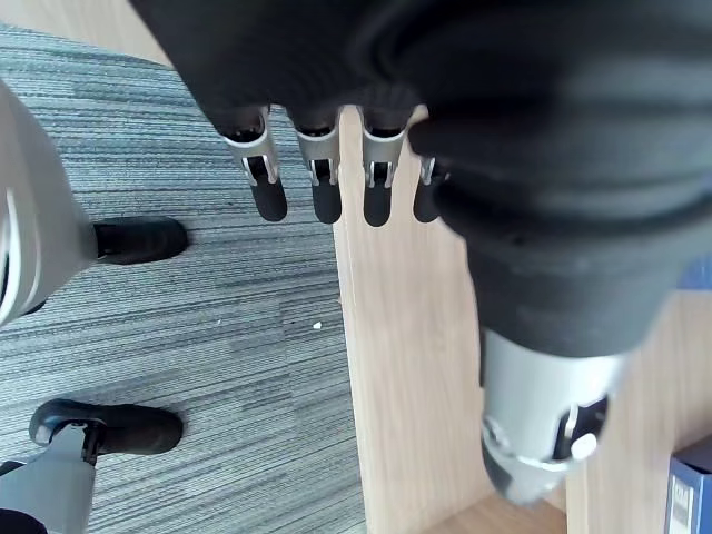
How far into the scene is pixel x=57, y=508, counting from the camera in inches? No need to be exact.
12 inches
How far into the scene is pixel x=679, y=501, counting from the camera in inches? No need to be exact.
12 inches
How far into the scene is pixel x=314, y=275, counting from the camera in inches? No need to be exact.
25 inches
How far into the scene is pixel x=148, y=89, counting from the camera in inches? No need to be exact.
20 inches
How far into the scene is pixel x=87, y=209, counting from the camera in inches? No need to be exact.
19 inches
